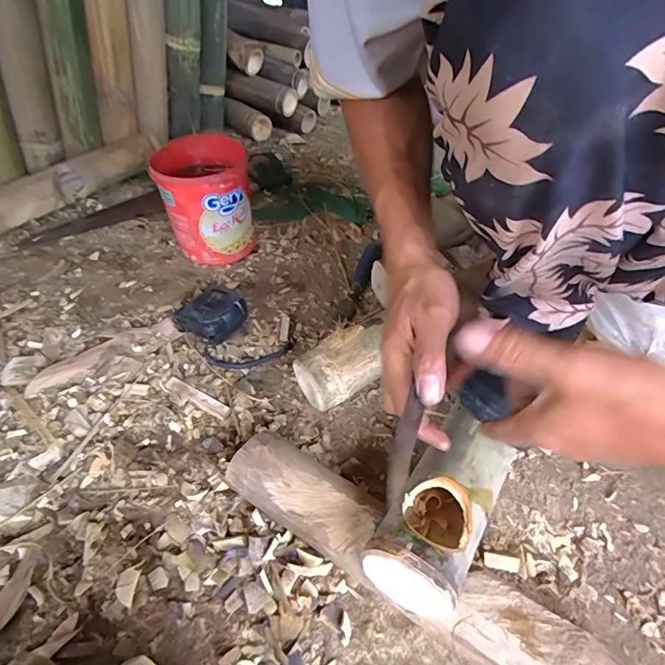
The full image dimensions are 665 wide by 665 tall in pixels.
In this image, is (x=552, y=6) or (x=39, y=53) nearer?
(x=552, y=6)

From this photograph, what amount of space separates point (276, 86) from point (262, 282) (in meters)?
0.57

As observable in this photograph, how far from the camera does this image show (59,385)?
20.21 inches

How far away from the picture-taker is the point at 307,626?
1.220 ft

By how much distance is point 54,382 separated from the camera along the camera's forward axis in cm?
51.3

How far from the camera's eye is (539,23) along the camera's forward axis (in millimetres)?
151

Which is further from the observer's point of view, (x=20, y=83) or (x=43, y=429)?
(x=20, y=83)

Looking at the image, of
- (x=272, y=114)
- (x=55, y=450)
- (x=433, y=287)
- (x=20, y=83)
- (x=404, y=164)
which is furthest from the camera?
(x=272, y=114)

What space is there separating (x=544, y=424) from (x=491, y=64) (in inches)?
7.21

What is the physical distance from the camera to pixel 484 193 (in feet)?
0.75

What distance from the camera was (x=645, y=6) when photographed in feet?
0.46

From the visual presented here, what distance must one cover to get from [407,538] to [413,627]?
111mm

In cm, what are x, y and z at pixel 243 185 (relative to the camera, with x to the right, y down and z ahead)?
(-13.3, -22.0, 63.9)

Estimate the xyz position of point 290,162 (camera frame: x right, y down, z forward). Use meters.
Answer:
(-0.093, -0.381, 0.955)

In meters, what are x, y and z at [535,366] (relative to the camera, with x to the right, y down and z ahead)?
(0.111, 0.019, 0.232)

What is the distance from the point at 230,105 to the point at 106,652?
1.05m

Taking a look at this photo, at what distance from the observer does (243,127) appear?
1.03 meters

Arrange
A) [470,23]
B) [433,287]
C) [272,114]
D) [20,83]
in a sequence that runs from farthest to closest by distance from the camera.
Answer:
[272,114], [20,83], [433,287], [470,23]

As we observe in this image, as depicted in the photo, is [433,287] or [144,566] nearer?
[433,287]

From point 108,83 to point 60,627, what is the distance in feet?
2.85

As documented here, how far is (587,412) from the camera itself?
0.22 m

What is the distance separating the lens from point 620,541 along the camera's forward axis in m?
0.43

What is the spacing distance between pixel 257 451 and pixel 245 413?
0.09 metres
